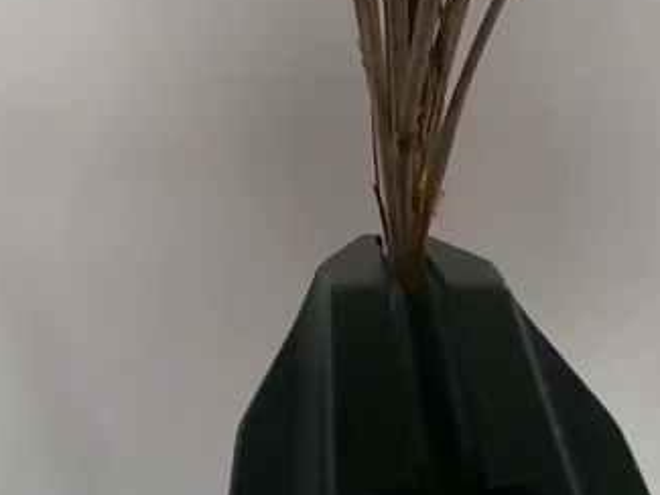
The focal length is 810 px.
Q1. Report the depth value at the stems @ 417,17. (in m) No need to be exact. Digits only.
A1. 0.08

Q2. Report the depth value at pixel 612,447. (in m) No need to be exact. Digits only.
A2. 0.07

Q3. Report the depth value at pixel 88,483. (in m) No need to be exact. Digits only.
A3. 0.18

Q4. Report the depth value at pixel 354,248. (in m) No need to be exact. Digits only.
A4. 0.09

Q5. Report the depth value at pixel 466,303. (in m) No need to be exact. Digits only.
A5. 0.08

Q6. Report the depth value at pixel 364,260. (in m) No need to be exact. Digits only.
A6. 0.09

